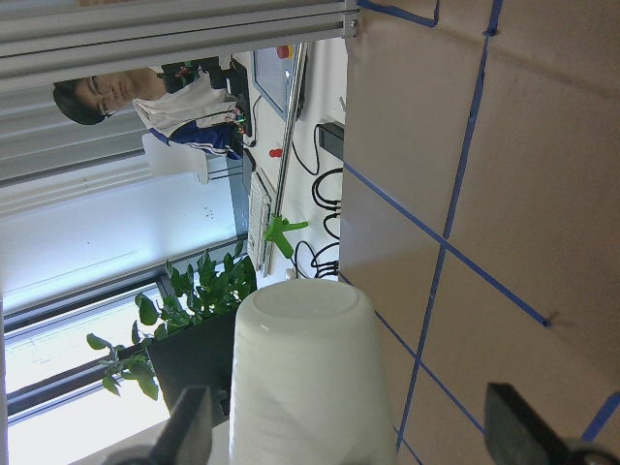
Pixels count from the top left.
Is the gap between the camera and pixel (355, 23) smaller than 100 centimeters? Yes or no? Yes
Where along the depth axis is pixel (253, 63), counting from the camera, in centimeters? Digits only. 104.9
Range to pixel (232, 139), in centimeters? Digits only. 166.7
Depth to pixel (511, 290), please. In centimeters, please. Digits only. 49.8
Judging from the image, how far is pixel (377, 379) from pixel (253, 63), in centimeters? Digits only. 99.7
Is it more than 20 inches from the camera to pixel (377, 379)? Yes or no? No
